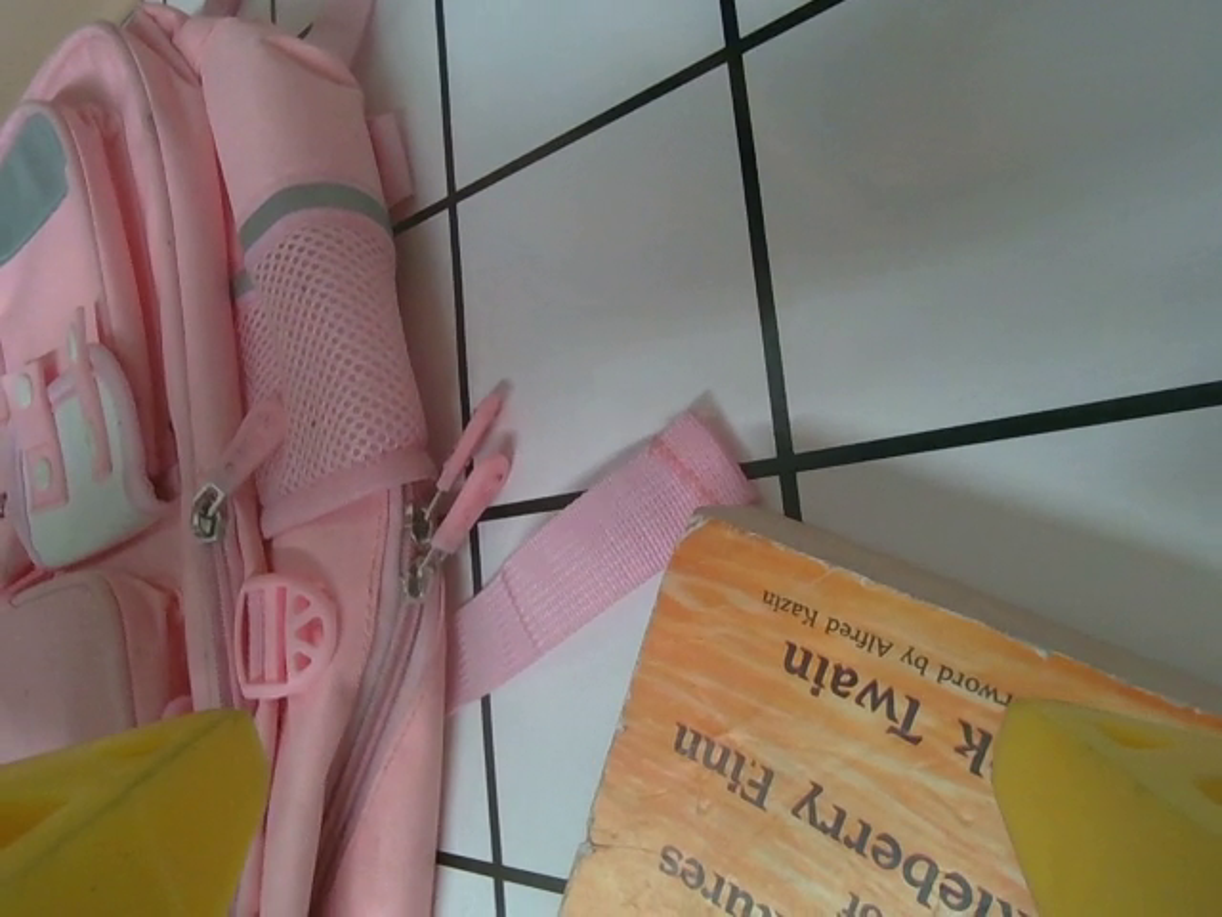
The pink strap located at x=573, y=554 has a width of 2.9 centimetres.
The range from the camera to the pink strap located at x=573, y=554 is 20.0 centimetres.
